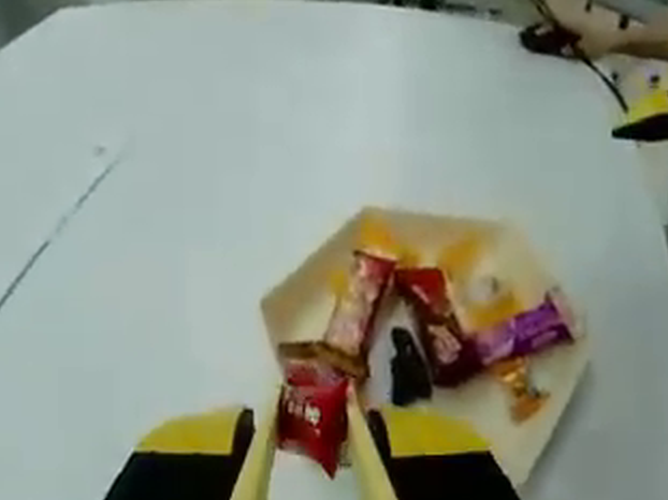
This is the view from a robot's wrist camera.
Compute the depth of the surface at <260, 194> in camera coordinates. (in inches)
16.0 in.
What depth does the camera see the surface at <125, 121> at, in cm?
49.9 cm.
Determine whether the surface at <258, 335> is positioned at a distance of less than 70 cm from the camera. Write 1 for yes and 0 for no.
1
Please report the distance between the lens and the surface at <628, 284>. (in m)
0.327 m.
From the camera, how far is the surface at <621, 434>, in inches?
9.8 in.
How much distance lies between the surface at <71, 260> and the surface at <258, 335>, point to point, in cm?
19.3 cm.
